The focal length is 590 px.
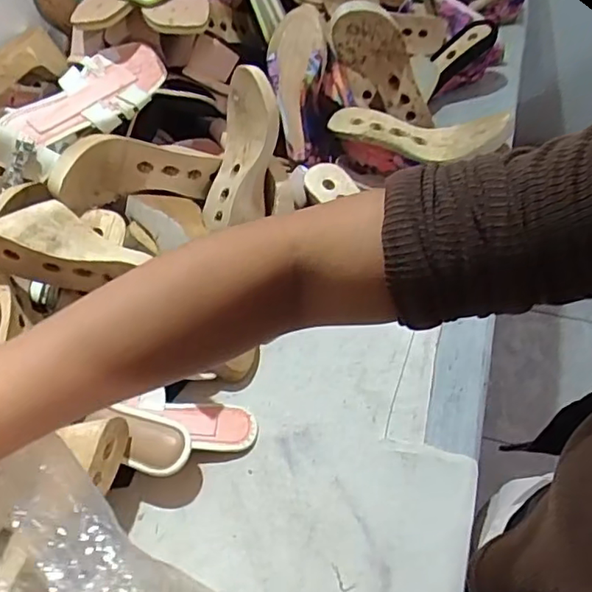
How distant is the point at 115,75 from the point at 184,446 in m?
0.476

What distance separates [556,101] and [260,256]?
2.950ft

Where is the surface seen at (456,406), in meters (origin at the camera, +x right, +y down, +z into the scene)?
(0.176, 0.120, 0.641)

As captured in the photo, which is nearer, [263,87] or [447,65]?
[263,87]

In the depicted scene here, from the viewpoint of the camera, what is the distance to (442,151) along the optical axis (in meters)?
0.756

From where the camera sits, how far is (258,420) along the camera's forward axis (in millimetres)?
646

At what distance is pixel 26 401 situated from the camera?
0.261 m

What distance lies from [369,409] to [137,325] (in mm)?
411

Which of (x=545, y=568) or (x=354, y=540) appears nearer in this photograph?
(x=545, y=568)

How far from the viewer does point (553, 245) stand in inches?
10.35

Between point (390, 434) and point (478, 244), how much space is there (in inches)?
15.63

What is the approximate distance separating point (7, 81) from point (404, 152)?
0.496 m

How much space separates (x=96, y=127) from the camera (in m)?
0.736

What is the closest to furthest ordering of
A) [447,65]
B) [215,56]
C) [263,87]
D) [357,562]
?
[357,562], [263,87], [215,56], [447,65]

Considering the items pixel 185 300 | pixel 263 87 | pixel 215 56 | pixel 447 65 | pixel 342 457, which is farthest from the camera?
pixel 447 65

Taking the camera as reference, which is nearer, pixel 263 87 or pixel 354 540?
pixel 354 540

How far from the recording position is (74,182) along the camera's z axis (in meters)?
0.651

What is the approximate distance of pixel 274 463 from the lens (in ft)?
2.034

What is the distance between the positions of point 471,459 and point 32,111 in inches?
25.13

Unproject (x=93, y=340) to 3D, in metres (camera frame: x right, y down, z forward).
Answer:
(-0.096, 0.021, 0.277)

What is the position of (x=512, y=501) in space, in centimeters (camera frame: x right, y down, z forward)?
(19.9, 19.0, 54.0)

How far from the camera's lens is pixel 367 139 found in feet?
2.554

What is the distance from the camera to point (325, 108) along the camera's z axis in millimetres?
805
